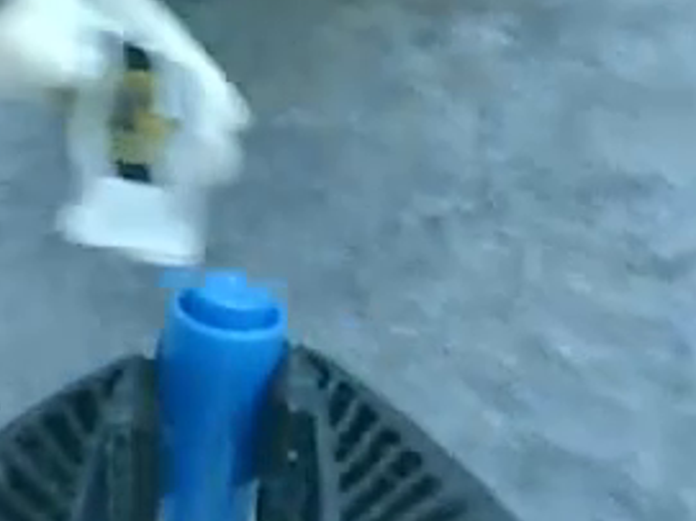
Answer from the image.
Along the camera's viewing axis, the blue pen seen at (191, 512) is 12.5 cm out.
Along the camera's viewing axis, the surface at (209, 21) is 27.8 cm out.
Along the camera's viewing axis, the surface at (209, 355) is 11.6 cm out.
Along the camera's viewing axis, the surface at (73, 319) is 27.6 cm out.
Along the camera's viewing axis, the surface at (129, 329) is 27.2 cm out.
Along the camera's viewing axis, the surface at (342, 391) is 11.8 cm out.
